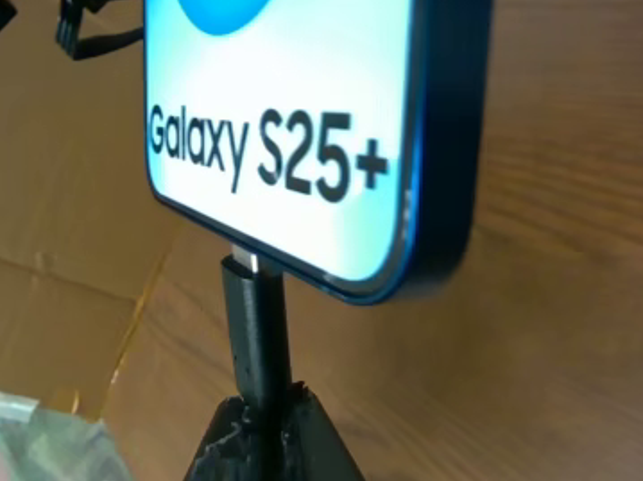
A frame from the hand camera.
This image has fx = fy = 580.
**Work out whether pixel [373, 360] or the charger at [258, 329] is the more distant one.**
I think pixel [373, 360].

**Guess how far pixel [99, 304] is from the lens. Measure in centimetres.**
Close to 92.2 cm.

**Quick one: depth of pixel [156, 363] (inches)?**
I'd say 33.1 in.

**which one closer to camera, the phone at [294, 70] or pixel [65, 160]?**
The closer one is the phone at [294, 70].

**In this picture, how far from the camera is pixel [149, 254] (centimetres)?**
The camera is 94.7 cm from pixel [149, 254].

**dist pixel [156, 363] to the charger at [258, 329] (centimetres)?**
Just about 80.7 cm.

